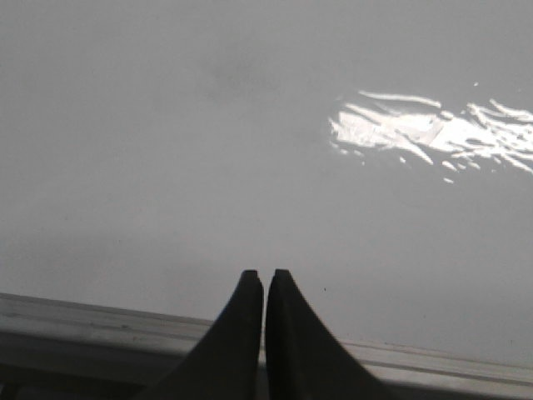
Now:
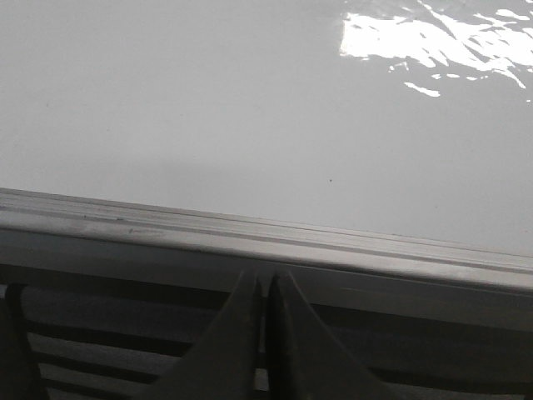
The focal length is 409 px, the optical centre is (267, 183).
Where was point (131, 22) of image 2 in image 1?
[147, 145]
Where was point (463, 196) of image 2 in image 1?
[449, 305]
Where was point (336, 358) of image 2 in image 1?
on the gripper
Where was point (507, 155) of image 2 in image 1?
[487, 267]
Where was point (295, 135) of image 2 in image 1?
[291, 245]
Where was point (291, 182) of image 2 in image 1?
hidden
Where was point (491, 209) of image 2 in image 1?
[477, 319]
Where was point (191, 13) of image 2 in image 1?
[200, 137]
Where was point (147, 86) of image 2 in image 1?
[158, 200]
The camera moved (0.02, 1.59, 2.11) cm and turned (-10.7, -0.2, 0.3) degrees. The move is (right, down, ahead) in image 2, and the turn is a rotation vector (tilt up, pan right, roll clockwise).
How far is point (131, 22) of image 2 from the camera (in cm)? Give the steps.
Match in image 1: (147, 145)
Lens distortion: small
Corrected for the turn = (147, 145) rotated by (10.7, 0.2, -0.3) degrees = (144, 66)
Disparity in y = 66 - 22 = 44 px
Pixels from centre = 66 - 183 = -117 px
Depth = (focal length * move down - pixels from centre * move ahead) / disparity = (409 * 1.59 - (-117) * 2.11) / 44 = (650.31 - (-246.87)) / 44 = 897.18 / 44 = 20.4 cm
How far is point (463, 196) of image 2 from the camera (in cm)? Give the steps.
Match in image 1: (449, 305)
Lens distortion: small
Corrected for the turn = (449, 305) rotated by (10.7, 0.2, -0.3) degrees = (444, 225)
Disparity in y = 225 - 196 = 29 px
Pixels from centre = 225 - 183 = 42 px
Depth = (focal length * move down - pixels from centre * move ahead) / disparity = (409 * 1.59 - 42 * 2.11) / 29 = (650.31 - 88.62) / 29 = 561.69 / 29 = 19.4 cm
